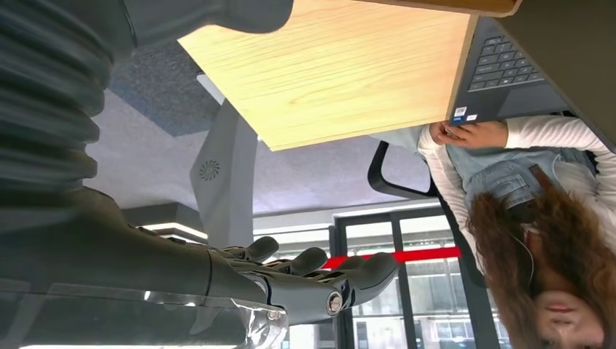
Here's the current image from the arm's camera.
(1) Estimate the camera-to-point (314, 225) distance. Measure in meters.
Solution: 3.41
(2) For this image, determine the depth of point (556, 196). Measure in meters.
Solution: 0.70
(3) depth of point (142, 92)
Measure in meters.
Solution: 1.65
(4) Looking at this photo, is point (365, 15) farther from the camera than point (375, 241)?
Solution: No.
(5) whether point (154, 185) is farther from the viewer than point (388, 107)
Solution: Yes.
